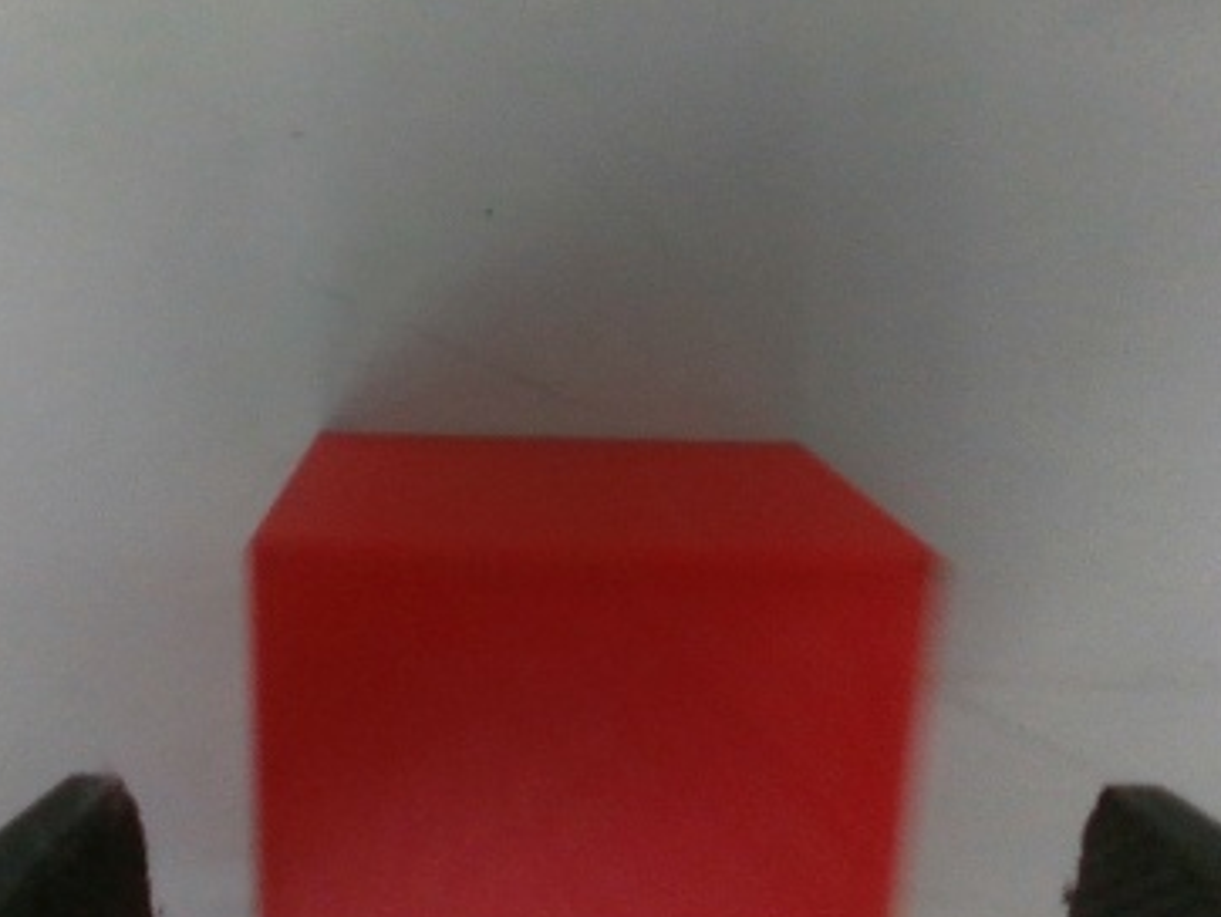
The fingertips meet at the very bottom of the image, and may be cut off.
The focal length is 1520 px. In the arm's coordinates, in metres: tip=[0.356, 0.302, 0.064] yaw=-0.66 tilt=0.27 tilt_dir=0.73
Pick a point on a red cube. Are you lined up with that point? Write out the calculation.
Red cube: pixel (588, 740)
Going straight down, the gripper lands at: (591, 907)
Offset right in the image ~ -0.001 m
Offset up in the image ~ 0.016 m
Image right, in the arm's axes = (cos(yaw), sin(yaw)) = (cos(-0.66), sin(-0.66)) = (0.790, -0.613)
Image up, in the arm's axes = (-sin(yaw), cos(yaw)) = (0.613, 0.790)
Move = offset right * image right + offset up * image up = -0.001 * (0.790, -0.613) + 0.016 * (0.613, 0.790) = (0.009, 0.013) m
New position = tip + move = (0.356, 0.302) + (0.009, 0.013) = (0.365, 0.315) m
Distance to move = sqrt(0.009**2 + 0.013**2) = 0.016 m
Lined up (within 0.02 m)? 0.016 < 0.02, so yes
